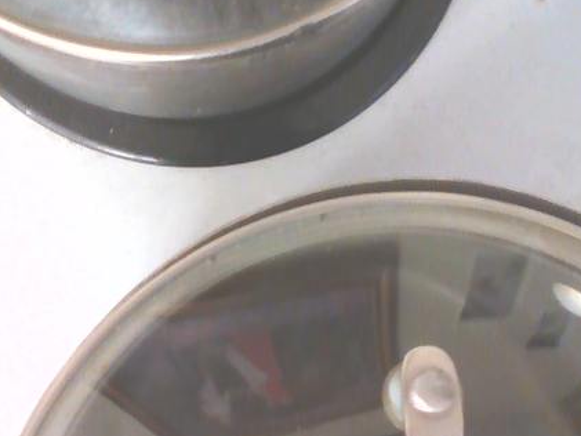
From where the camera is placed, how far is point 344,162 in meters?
0.278

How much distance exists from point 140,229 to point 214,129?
4.1 centimetres

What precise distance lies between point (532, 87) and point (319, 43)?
0.109 m

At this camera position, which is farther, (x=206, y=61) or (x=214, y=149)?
(x=214, y=149)

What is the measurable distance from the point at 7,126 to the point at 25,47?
8.7cm

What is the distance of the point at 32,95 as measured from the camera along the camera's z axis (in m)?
0.263

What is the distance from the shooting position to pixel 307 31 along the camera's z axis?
187mm

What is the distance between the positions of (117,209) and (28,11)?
3.87 inches

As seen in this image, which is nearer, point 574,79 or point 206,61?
point 206,61

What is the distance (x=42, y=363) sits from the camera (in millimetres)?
266

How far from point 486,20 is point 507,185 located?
5.5cm

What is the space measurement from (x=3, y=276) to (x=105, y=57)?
4.40 inches

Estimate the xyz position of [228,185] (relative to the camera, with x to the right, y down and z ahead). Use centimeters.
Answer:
(-2.0, -1.1, 27.4)

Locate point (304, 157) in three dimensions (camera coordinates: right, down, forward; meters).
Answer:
(0.005, -0.020, 0.277)

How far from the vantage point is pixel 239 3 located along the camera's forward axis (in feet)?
0.607

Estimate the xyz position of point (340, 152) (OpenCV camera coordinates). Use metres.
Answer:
(0.016, -0.022, 0.278)

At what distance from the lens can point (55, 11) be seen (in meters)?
0.182

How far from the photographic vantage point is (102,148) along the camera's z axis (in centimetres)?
26.7

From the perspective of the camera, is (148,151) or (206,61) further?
(148,151)

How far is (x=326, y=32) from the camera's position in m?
0.194

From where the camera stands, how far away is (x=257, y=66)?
0.659 ft
